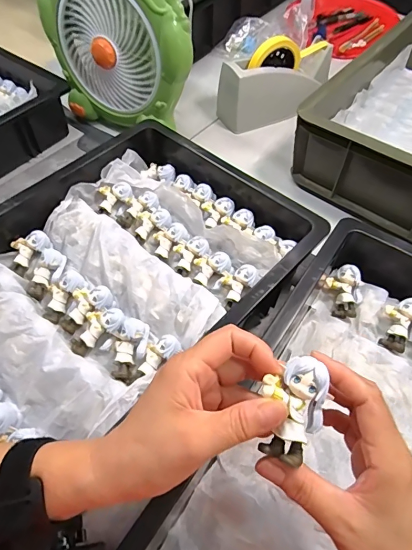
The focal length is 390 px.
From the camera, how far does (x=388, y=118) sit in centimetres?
64.8

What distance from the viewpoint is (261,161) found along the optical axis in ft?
2.09

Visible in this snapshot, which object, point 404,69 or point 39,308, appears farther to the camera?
point 404,69

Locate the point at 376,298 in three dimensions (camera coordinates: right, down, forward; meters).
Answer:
(0.199, 0.027, 0.455)

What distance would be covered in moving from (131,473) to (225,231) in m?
0.31

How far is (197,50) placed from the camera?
80.0cm

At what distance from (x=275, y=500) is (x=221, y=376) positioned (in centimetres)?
16.4

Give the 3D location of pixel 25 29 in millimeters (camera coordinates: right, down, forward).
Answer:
(-500, -679, 1080)

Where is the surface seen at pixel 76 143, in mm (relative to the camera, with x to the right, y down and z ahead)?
(-223, -226, 671)

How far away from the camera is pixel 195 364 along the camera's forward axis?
0.23m

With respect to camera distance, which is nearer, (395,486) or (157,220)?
(395,486)

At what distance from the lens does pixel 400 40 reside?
2.128 ft

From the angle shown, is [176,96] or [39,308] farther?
[176,96]

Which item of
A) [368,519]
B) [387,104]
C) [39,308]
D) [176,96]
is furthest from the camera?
[387,104]

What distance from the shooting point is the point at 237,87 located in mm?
619

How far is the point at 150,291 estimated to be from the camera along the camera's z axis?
0.43m

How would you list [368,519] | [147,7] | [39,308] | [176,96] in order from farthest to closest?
1. [176,96]
2. [147,7]
3. [39,308]
4. [368,519]

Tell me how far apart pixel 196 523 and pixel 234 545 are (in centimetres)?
3.5

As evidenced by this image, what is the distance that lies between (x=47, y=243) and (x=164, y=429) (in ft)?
1.10

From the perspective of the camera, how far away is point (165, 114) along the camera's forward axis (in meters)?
0.61

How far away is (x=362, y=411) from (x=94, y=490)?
0.531ft

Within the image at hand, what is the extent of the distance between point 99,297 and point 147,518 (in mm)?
219

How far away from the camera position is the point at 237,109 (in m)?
0.65
